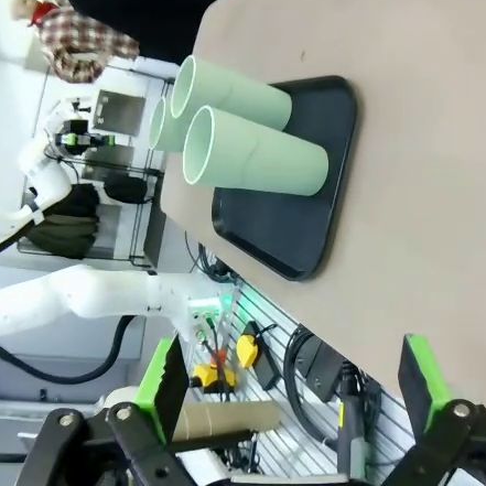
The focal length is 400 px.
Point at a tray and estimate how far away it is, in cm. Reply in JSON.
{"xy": [284, 229], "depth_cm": 54.6}
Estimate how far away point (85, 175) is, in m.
3.957
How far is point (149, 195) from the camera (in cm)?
423.2
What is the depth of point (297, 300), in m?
0.508
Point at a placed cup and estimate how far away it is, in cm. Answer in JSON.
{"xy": [230, 152], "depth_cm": 39.7}
